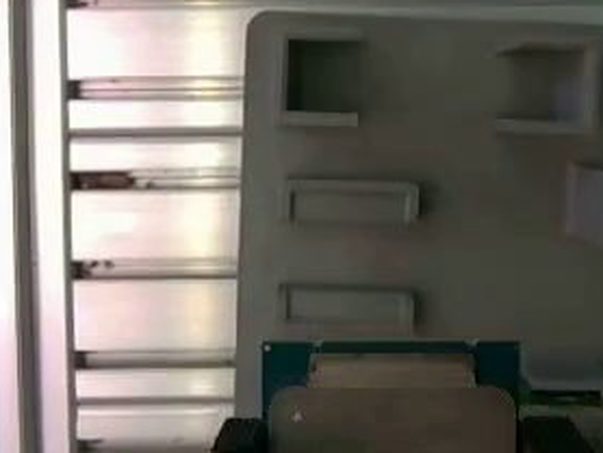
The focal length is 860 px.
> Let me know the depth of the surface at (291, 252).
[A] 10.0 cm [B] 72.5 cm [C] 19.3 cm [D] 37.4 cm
D
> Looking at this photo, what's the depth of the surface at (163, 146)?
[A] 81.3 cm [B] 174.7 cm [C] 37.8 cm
C
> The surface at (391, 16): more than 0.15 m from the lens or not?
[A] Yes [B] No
A
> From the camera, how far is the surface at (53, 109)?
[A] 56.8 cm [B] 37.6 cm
B
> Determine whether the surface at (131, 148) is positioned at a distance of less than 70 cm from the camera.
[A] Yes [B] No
A
